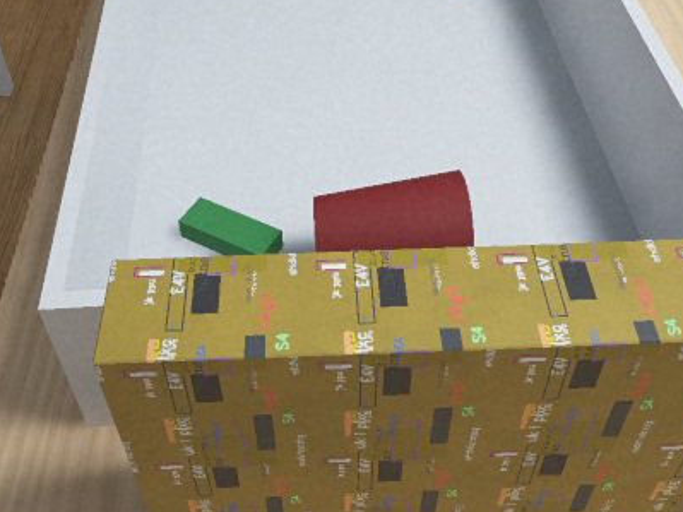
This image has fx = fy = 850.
(1) From where this photo was taken, how far away is the block located at column 228, row 230?
(A) 114.1 centimetres
(B) 61.2 centimetres
(C) 32.9 centimetres
(D) 17.6 centimetres
Solution: B
(2) Depth comparison between the box located at column 459, row 387 and the spot at pixel column 249, row 129: which is farther?
(A) the spot at pixel column 249, row 129
(B) the box located at column 459, row 387
Solution: A
(3) Pick the nearer of the spot at pixel column 675, row 136 and the spot at pixel column 177, row 273.
(A) the spot at pixel column 675, row 136
(B) the spot at pixel column 177, row 273
Solution: B
